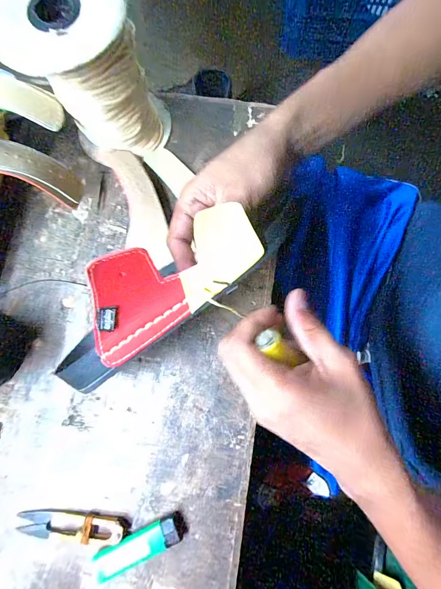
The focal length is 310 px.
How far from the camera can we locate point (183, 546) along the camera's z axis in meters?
0.304

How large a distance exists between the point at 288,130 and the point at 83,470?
36.0 cm

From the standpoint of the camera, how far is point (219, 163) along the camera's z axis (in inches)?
9.08

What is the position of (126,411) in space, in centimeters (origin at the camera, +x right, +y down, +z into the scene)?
(-9.0, 11.2, 32.3)

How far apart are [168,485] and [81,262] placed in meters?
0.238

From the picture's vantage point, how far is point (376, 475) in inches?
8.09

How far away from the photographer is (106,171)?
0.344 metres

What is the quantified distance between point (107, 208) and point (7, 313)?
14.9 centimetres

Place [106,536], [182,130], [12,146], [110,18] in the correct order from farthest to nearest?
[182,130] → [106,536] → [12,146] → [110,18]

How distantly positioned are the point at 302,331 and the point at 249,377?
48 millimetres

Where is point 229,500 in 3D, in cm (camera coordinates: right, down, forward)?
(1.0, 18.8, 30.5)

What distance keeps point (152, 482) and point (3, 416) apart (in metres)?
0.163

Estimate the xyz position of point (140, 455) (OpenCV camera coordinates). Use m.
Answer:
(-0.074, 0.150, 0.316)

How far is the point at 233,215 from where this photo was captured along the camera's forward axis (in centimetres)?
20.8

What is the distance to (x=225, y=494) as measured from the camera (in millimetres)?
306

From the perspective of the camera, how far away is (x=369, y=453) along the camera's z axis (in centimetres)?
20.2

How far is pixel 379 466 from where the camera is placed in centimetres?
20.2

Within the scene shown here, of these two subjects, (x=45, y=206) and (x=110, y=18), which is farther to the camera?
(x=45, y=206)

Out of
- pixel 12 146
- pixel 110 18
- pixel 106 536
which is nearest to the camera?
pixel 110 18

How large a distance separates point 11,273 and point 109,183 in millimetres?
140

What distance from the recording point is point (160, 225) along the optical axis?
0.320 meters

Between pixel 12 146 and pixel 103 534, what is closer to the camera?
pixel 12 146

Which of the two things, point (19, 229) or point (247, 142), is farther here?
point (19, 229)
